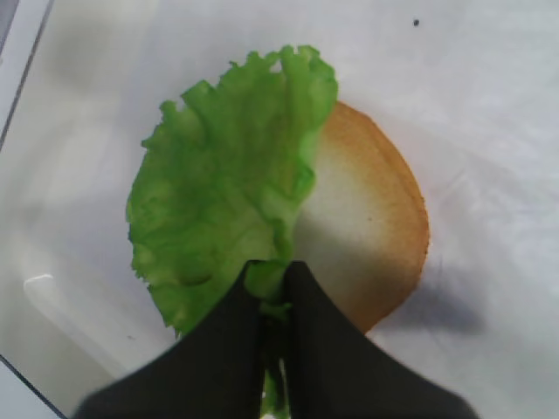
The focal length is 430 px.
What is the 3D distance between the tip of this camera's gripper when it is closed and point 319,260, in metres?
0.025

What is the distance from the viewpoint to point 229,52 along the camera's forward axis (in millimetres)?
167

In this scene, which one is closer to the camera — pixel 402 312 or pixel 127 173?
pixel 402 312

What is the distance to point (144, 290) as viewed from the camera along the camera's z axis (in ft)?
0.627

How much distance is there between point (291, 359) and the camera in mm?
98

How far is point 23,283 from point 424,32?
21.6 centimetres

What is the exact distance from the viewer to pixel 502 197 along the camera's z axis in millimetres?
138

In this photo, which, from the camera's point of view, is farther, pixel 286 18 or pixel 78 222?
pixel 78 222

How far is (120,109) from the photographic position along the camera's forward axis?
7.35 inches

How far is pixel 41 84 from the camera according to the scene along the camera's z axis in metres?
0.176

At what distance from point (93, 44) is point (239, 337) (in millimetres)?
153

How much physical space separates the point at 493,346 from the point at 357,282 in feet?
0.164

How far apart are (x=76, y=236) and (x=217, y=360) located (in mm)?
160

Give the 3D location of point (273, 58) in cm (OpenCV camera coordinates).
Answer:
(-0.3, -4.7, 14.4)

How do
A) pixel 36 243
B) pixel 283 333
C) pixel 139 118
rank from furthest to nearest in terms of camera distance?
pixel 36 243 > pixel 139 118 > pixel 283 333

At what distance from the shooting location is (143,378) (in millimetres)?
62

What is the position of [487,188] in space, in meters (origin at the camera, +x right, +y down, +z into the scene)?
(0.067, -0.003, 0.139)

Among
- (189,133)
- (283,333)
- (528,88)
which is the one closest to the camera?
(283,333)

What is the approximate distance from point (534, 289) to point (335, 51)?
103 millimetres

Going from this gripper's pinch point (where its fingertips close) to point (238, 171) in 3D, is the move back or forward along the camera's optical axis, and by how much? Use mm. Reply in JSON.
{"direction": "forward", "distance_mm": 27}

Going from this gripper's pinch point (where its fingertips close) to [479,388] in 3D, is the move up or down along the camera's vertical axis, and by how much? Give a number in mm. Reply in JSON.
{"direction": "down", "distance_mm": 39}

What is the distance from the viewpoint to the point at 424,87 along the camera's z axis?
14.3 centimetres

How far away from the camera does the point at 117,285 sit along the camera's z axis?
0.197m

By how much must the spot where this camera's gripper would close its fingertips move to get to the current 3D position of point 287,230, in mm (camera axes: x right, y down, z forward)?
(2, -14, 20)

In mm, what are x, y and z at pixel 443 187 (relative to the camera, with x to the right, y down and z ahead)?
(54, -3, 144)

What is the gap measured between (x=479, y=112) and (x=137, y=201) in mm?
125
